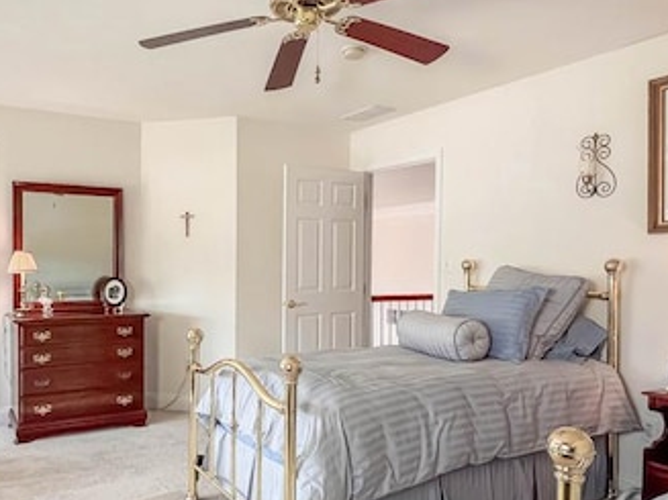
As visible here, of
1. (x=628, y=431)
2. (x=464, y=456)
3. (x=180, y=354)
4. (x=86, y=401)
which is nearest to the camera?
(x=464, y=456)

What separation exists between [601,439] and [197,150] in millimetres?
3674

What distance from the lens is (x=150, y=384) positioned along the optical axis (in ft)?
16.9

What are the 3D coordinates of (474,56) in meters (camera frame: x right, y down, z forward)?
(0.80, -1.12, 3.91)

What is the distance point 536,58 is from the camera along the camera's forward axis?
3.99 meters

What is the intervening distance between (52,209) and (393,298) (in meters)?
3.57

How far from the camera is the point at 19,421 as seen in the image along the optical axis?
13.2 ft

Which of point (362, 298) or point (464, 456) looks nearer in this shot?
point (464, 456)

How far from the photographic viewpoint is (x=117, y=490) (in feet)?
10.5

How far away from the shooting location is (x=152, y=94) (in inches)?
177

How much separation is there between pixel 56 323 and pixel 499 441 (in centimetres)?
310

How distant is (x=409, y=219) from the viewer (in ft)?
34.0

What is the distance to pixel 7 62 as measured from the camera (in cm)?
374

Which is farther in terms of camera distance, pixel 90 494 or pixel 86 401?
pixel 86 401

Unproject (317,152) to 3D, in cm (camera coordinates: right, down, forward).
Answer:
(-17, -86, 568)

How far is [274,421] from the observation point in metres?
2.61

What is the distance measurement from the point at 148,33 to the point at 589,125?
8.59ft

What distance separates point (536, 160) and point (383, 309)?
298 cm

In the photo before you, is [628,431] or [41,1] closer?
[41,1]

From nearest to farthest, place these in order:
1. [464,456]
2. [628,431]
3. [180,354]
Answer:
[464,456] → [628,431] → [180,354]

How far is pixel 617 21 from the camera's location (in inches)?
136

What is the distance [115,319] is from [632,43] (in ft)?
12.3

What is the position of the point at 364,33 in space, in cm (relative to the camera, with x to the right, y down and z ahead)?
(11, -92, 281)
